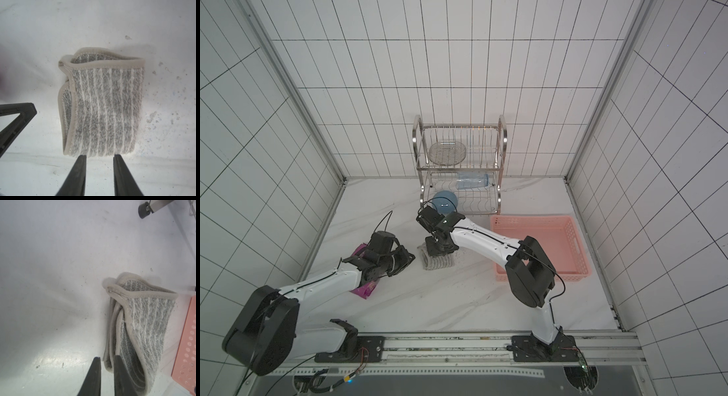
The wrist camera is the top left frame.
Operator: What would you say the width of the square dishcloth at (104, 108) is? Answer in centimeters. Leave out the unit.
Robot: 13.0
